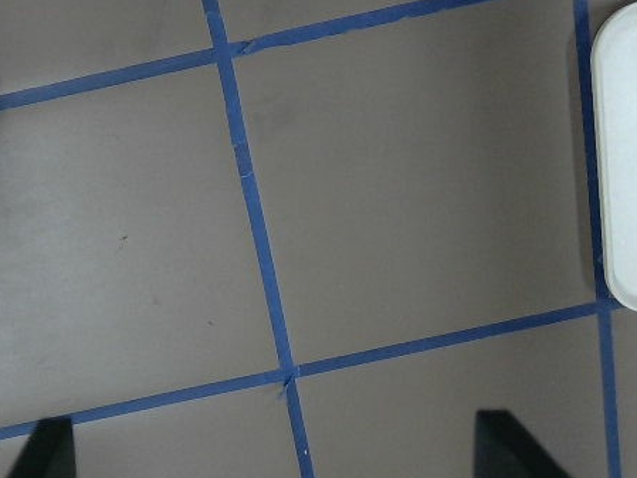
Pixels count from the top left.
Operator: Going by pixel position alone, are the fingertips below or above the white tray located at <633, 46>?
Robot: below
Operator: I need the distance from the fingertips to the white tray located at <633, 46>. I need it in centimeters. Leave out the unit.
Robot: 42
